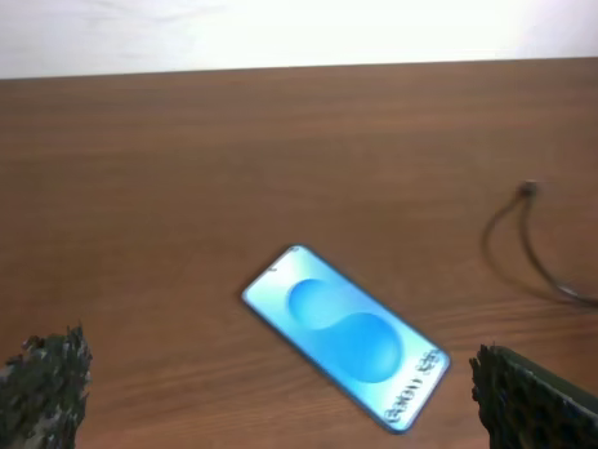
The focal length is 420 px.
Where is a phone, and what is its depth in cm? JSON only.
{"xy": [384, 364], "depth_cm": 31.3}
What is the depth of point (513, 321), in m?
0.351
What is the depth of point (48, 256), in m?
0.358
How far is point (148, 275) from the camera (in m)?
0.354
